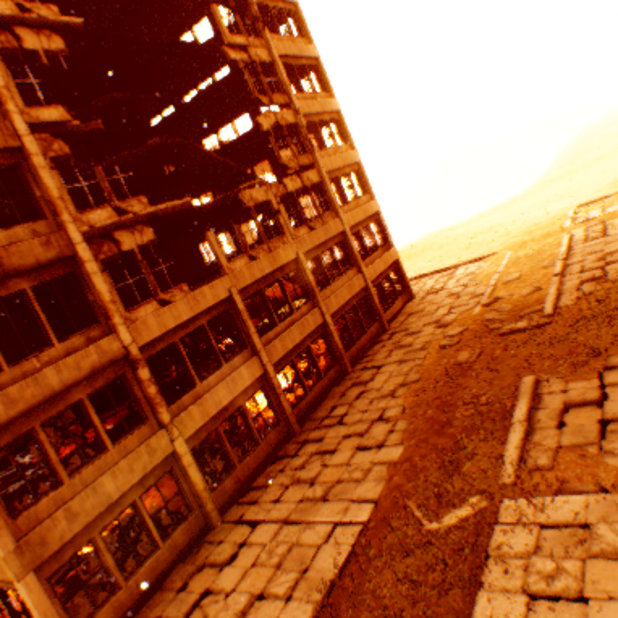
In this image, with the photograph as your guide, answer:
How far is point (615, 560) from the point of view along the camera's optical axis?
8.46m

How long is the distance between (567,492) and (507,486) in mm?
1190

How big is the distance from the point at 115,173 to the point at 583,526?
66.7ft

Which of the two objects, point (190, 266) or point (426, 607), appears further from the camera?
point (190, 266)

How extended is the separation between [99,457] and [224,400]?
4.63 m

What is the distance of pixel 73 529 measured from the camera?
1149 cm

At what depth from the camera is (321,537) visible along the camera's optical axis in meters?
12.4

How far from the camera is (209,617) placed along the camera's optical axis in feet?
36.9

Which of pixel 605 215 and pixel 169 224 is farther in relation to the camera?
pixel 605 215

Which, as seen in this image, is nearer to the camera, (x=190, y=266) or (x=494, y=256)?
(x=190, y=266)

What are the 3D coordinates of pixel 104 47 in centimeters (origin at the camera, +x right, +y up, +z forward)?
(-961, 1218, 2369)

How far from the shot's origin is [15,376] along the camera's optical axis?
1138cm

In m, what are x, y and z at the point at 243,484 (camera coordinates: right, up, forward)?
(-2.15, -5.63, 16.39)

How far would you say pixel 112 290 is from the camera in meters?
14.1

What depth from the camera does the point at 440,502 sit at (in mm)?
11731

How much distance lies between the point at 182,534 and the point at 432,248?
43356 millimetres

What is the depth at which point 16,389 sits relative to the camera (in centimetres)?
1123

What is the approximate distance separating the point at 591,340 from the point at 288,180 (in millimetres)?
13555

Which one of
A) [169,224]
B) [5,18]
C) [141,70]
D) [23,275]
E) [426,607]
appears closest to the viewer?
[426,607]

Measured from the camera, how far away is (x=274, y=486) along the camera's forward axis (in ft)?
51.9

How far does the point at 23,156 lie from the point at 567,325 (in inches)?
683

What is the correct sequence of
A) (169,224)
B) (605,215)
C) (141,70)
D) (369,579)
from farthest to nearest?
1. (605,215)
2. (141,70)
3. (169,224)
4. (369,579)

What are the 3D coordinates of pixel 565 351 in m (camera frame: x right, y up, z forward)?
(7.61, -1.30, 16.08)
